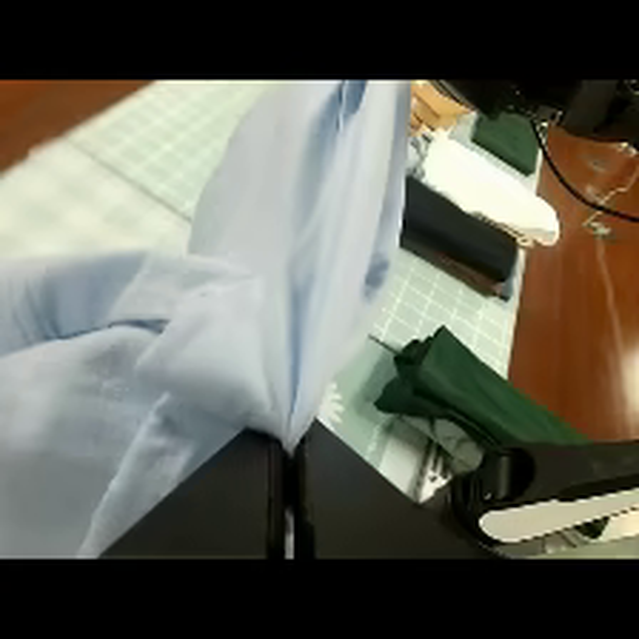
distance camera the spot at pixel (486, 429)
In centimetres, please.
Approximately 89.9 centimetres

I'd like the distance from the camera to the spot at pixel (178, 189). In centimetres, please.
Approximately 105.2 centimetres

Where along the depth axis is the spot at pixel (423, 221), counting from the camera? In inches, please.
Approximately 48.2 inches

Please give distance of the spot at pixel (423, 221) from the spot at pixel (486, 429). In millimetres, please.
Approximately 460 millimetres

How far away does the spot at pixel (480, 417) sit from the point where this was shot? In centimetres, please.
Approximately 89.7 centimetres

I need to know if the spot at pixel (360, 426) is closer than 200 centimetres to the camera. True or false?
True

